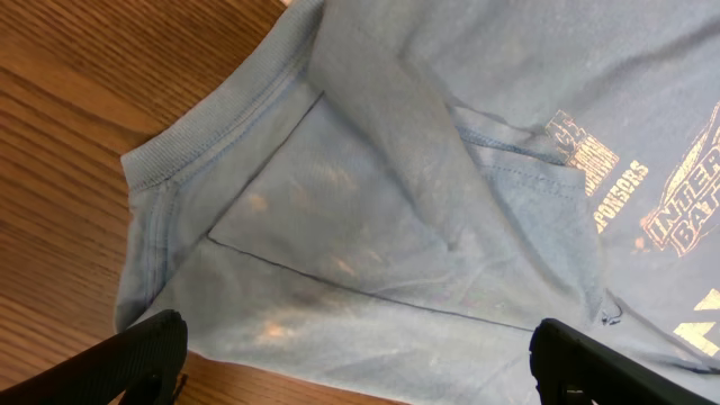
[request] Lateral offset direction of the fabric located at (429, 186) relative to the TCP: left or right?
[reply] right
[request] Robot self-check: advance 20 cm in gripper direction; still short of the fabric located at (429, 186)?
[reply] no
